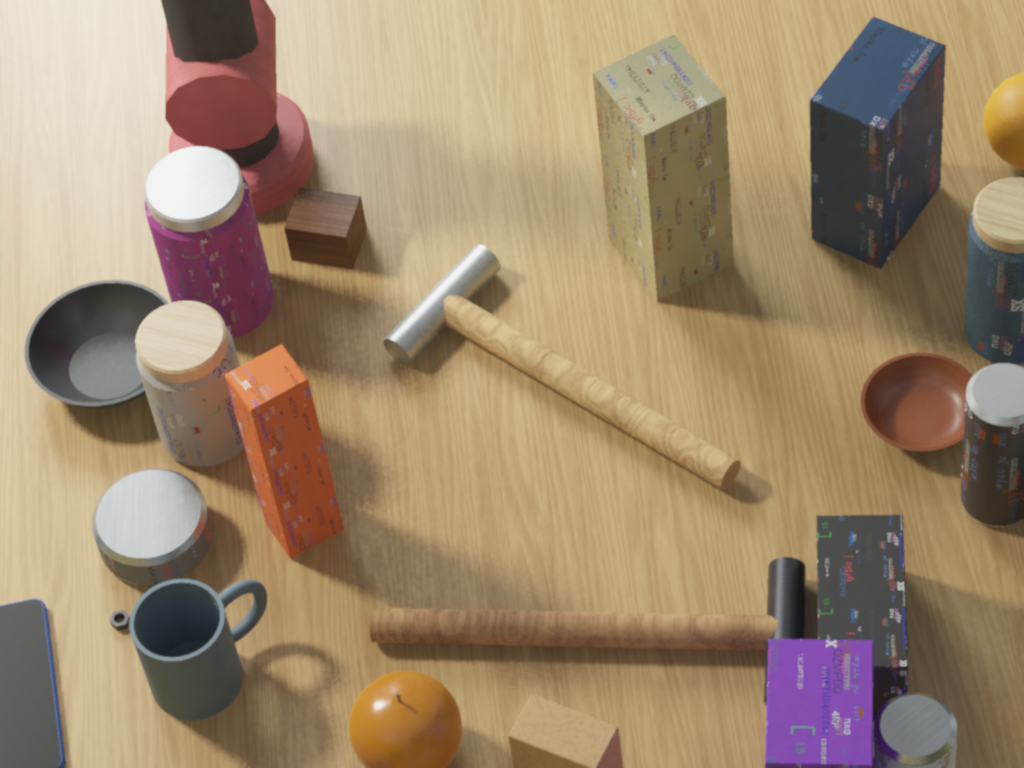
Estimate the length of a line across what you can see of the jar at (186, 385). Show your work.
True span: about 6.1 cm
Edges: (147, 396), (224, 375)
Span in the image = sqrt((224 - 147)^2 + (396 - 375)^2) = 80 px
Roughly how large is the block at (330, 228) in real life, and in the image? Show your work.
True span: about 6.3 cm
Edges: (286, 222), (364, 234)
Span in the image = sqrt((364 - 286)^2 + (234 - 222)^2) = 79 px
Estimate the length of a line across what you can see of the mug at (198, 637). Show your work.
True span: about 10.1 cm
Edges: (198, 581), (198, 719)
Span in the image = 719 - 581 = 138 px
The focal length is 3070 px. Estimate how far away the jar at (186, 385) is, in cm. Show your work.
Distance = focal length * true span / span in the image = 3070 * 6.1 / 80 = 234.1 cm
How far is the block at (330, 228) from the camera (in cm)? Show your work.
Distance = focal length * true span / span in the image = 3070 * 6.3 / 79 = 244.8 cm
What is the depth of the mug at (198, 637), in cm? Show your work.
Distance = focal length * true span / span in the image = 3070 * 10.1 / 138 = 224.7 cm
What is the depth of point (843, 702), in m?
1.941
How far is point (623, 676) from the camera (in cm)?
215.8
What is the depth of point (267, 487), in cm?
217.8
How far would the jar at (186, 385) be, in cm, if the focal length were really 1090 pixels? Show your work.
Distance = focal length * true span / span in the image = 1090 * 6.1 / 80 = 83.1 cm
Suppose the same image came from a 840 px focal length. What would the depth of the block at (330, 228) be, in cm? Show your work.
Distance = focal length * true span / span in the image = 840 * 6.3 / 79 = 67.0 cm
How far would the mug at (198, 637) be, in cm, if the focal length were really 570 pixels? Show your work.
Distance = focal length * true span / span in the image = 570 * 10.1 / 138 = 41.7 cm
